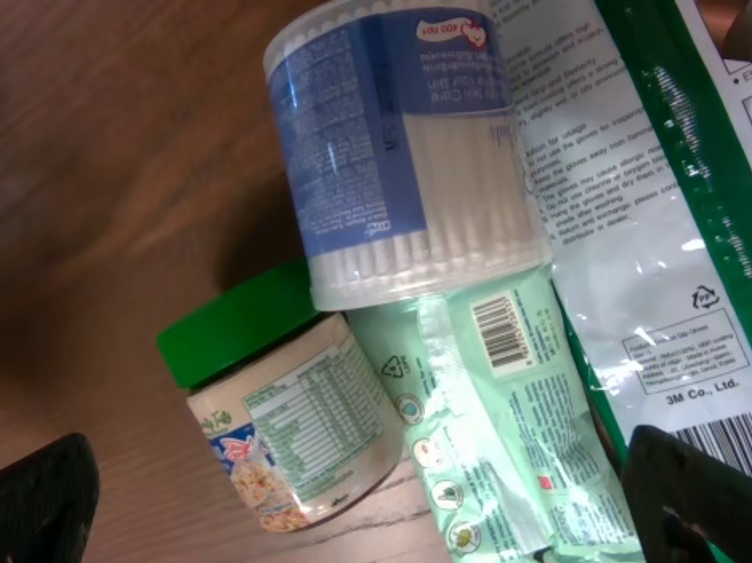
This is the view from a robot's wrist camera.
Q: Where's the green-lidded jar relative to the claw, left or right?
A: Left
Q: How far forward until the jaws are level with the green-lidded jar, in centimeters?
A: Around 6.5 cm
